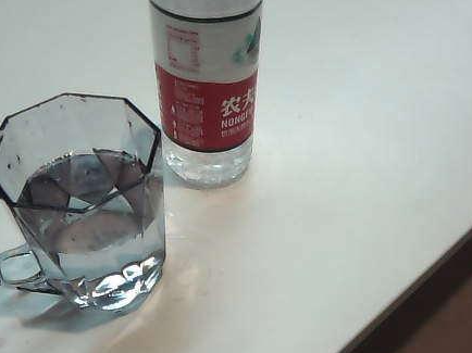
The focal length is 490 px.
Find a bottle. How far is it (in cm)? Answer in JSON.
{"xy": [205, 4], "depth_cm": 26.1}
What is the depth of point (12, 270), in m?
0.288
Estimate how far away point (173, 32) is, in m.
0.272
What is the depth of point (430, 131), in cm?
39.1
